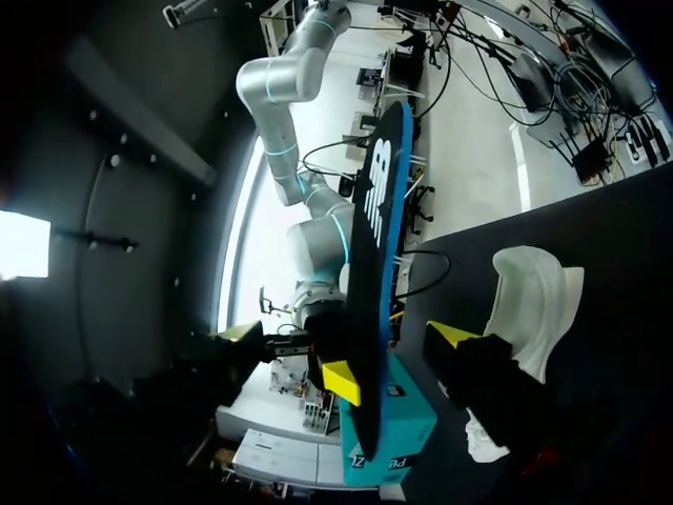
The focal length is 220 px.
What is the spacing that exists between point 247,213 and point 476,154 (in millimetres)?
3284

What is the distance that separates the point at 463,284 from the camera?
0.41 m

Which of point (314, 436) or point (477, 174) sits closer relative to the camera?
point (477, 174)

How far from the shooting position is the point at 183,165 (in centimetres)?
213.7

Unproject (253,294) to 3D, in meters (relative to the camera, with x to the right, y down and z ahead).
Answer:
(-1.383, 0.732, 3.274)

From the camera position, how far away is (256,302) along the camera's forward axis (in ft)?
10.70

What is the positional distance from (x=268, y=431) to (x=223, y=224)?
11.673 feet

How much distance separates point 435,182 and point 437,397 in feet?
8.34

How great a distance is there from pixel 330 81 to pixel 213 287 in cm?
447.3

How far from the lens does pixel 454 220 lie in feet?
6.19

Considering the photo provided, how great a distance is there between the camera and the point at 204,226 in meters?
3.08

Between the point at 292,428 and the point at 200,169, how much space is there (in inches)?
172.18

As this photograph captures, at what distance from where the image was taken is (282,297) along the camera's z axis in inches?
128.56

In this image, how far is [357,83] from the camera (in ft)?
11.76

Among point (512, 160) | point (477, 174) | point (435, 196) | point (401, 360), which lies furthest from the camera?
point (435, 196)

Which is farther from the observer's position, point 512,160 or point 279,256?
point 279,256

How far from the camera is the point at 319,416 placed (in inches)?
118.91

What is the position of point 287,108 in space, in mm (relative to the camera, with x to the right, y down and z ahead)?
(-134, -346, 463)

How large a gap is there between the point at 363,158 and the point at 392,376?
3497 mm

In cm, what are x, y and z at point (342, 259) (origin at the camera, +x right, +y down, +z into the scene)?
(0.2, 2.0, 39.5)

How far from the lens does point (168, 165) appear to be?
6.584 feet

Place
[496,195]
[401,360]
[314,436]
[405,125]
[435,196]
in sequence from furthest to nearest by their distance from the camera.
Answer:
1. [314,436]
2. [435,196]
3. [496,195]
4. [401,360]
5. [405,125]

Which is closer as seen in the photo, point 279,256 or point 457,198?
point 457,198
